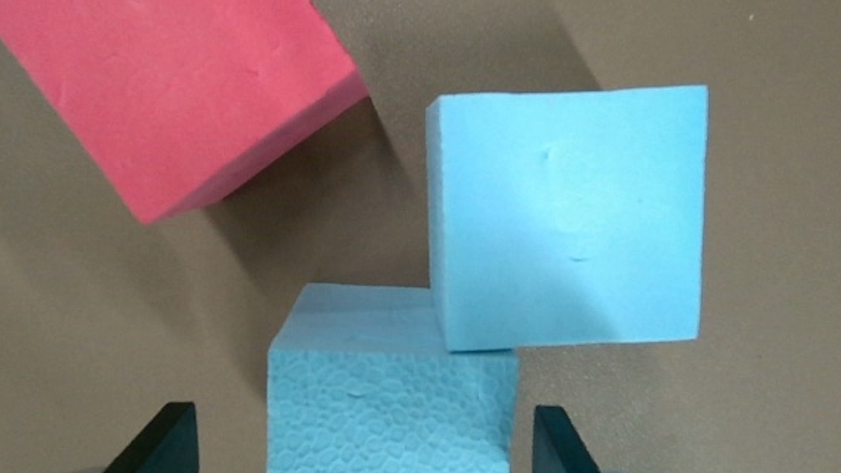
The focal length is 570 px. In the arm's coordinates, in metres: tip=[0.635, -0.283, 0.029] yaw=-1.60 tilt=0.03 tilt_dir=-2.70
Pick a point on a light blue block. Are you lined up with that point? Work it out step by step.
Light blue block: at (391, 425)
Going straight down, the gripper lands at: (365, 437)
Gap right in the picture: about 0.008 m
Gap up in the picture: about 0.017 m
Picture right, in the arm's axes = (cos(yaw), sin(yaw)) = (cos(-1.60), sin(-1.60)) = (-0.029, -1.000)
Picture up, in the arm's axes = (-sin(yaw), cos(yaw)) = (1.000, -0.029)
Move = gap right * picture right + gap up * picture up = 0.008 * (-0.029, -1.000) + 0.017 * (1.000, -0.029) = (0.017, -0.008) m
Goal = tip + move = (0.635, -0.283) + (0.017, -0.008) = (0.652, -0.291) m
Length of the move = sqrt(0.017^2 + (-0.008)^2) = 0.019 m
Lined up (within 0.02 m)? 0.019 < 0.02, so yes
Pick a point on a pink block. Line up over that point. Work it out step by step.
Pink block: at (162, 24)
Going straight down, the gripper lands at: (365, 437)
Gap right in the picture: about -0.040 m
Gap up in the picture: about 0.111 m
Picture right, in the arm's axes = (cos(yaw), sin(yaw)) = (cos(-1.60), sin(-1.60)) = (-0.029, -1.000)
Picture up, in the arm's axes = (-sin(yaw), cos(yaw)) = (1.000, -0.029)
Move = gap right * picture right + gap up * picture up = -0.040 * (-0.029, -1.000) + 0.111 * (1.000, -0.029) = (0.112, 0.037) m
Goal = tip + move = (0.635, -0.283) + (0.112, 0.037) = (0.747, -0.246) m
Length of the move = sqrt(0.112^2 + 0.037^2) = 0.118 m
Lined up before the move (within 0.02 m)? 0.118 >= 0.02, so no
